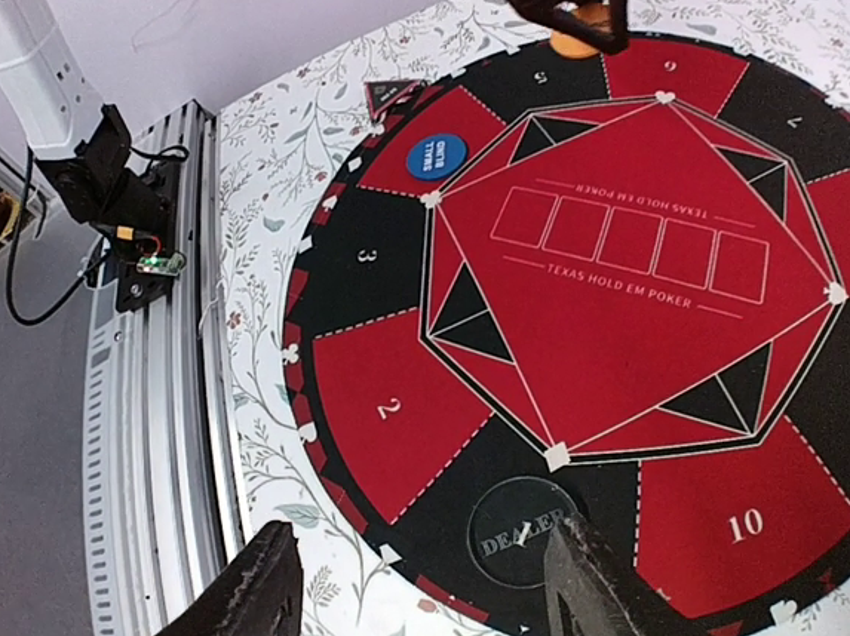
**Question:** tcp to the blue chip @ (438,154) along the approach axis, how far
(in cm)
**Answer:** 33.5 cm

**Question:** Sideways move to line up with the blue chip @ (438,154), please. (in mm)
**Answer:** right 18 mm

